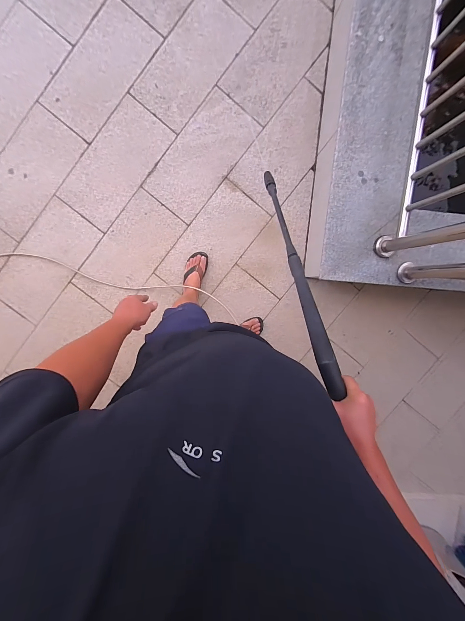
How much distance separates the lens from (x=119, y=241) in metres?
1.353

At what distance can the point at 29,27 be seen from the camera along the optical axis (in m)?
1.226

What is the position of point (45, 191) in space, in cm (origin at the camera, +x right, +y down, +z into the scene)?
(-94.5, -60.0, 131.5)

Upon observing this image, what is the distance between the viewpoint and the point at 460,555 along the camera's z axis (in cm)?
147.2

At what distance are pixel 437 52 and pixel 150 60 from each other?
1197 millimetres

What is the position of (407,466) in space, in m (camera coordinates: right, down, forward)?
(1.040, 0.930, 1.547)

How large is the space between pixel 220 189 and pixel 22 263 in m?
1.105

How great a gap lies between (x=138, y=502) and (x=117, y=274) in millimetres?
1375

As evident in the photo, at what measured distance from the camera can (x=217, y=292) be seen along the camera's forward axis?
54.76 inches

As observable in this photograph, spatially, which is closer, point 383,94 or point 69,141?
point 383,94

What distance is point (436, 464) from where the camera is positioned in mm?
1524

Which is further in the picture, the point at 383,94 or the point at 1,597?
the point at 383,94

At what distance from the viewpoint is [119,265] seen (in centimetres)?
136.6

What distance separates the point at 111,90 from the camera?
4.131 feet

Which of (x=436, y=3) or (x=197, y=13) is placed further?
(x=197, y=13)

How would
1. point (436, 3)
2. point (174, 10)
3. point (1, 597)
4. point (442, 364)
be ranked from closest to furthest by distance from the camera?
point (1, 597), point (436, 3), point (174, 10), point (442, 364)

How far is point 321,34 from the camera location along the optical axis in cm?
128.8

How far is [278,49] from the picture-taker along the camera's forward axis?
1276mm

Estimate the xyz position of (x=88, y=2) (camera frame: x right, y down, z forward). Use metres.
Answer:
(-0.687, -1.470, 1.240)

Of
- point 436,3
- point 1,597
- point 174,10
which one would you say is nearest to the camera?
point 1,597

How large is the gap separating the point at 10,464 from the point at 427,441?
199.1 centimetres

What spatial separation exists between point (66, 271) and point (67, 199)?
14.32 inches

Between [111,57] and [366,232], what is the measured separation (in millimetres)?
1444
